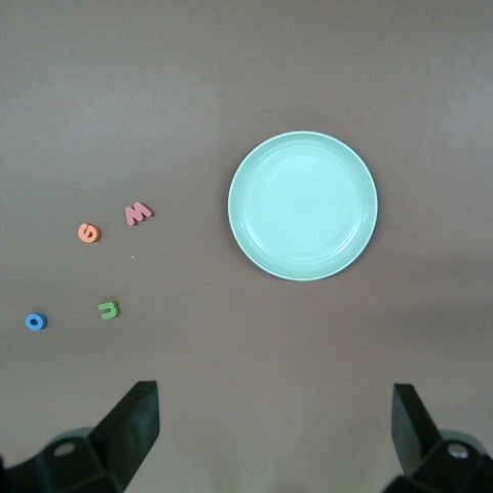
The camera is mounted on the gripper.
More than 30 centimeters wide: is that true of the blue plate?
A. Yes
B. No

B

